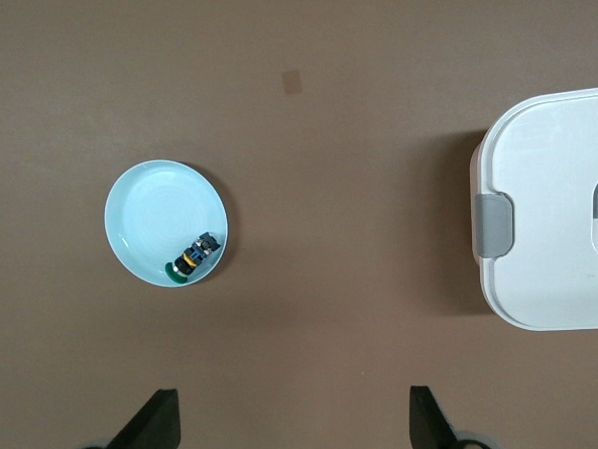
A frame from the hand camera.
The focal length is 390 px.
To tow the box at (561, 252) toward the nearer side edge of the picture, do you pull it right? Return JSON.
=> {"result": "yes"}
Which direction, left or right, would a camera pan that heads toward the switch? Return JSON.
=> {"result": "left"}
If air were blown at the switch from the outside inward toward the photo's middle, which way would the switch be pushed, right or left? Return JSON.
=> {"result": "right"}
